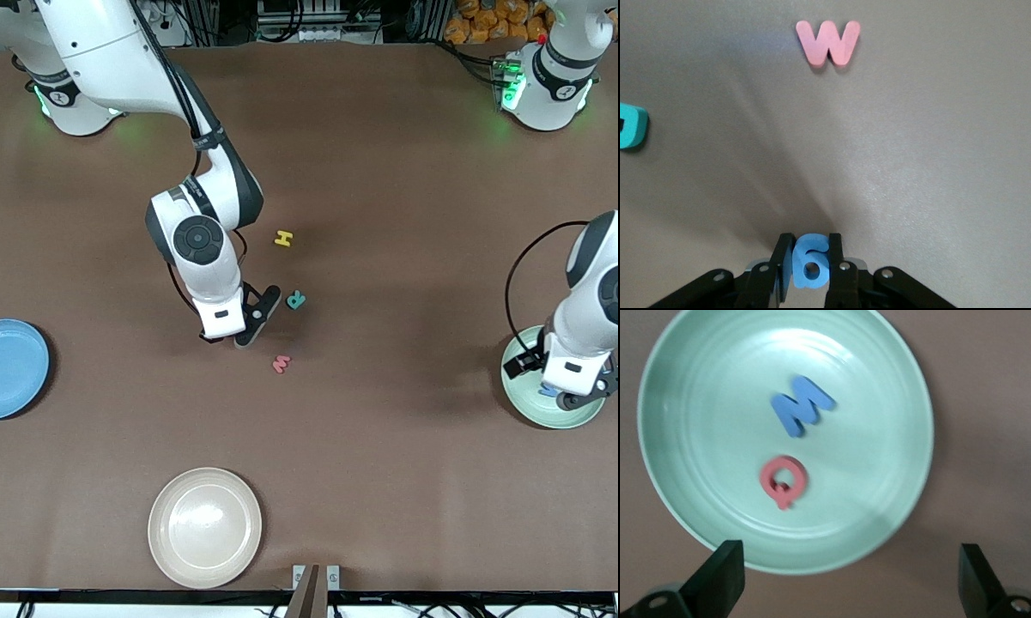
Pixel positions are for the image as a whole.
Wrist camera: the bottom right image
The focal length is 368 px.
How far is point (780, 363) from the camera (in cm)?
25.3
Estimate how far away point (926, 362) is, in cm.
24.8
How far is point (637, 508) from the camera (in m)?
0.286
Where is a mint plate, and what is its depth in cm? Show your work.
Location: (703, 362)
Edge pixels: (650, 357), (922, 490)
Size in the image = √((922 - 650)² + (490 - 357)²) = 303 px
Real size ≈ 19.9 cm
Distance = focal length × real size / size in the image = 368 × 19.9 / 303 = 24.2 cm
